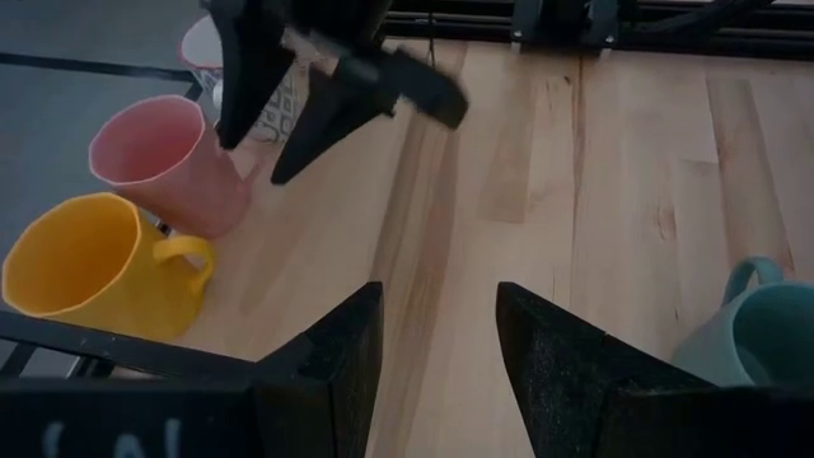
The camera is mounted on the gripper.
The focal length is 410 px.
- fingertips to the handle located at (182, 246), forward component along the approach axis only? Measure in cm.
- about 15.8 cm
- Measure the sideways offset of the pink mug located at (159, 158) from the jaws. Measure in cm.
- left: 22.4 cm
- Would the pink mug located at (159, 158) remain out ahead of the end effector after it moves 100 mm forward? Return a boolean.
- true
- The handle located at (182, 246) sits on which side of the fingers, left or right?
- left
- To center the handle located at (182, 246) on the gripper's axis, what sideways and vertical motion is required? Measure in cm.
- left: 16.3 cm, down: 4.6 cm
